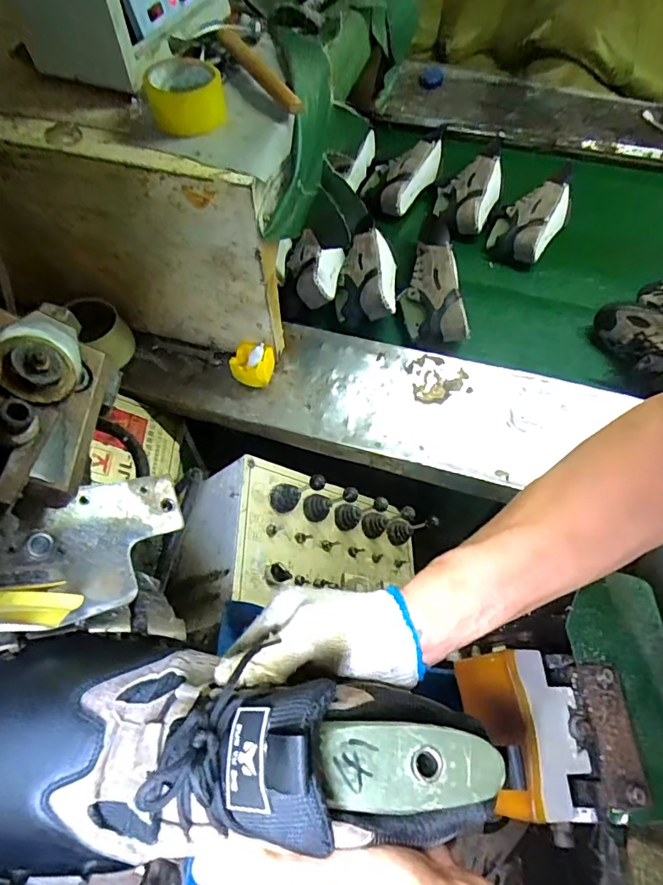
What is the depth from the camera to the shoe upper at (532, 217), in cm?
108.3
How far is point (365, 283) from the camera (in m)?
0.954
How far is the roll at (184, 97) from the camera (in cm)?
63.9
